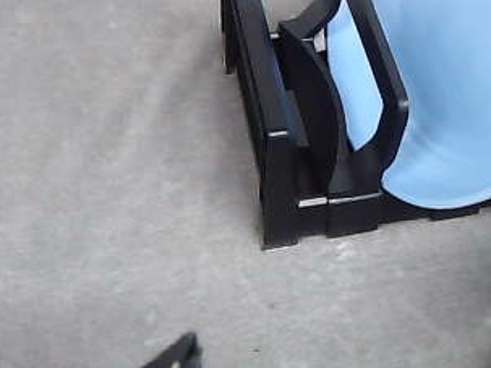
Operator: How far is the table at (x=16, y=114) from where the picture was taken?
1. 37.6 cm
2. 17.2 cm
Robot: 1
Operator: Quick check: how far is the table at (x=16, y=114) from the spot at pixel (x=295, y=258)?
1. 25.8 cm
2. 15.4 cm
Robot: 2
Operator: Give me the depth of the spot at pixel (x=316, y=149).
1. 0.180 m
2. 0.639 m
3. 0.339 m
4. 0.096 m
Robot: 3
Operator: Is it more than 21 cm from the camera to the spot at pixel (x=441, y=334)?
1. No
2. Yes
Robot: 2
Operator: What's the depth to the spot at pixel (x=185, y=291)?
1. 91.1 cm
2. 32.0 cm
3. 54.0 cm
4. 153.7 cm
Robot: 2
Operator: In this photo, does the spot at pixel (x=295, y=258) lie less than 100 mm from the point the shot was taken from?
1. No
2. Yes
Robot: 1
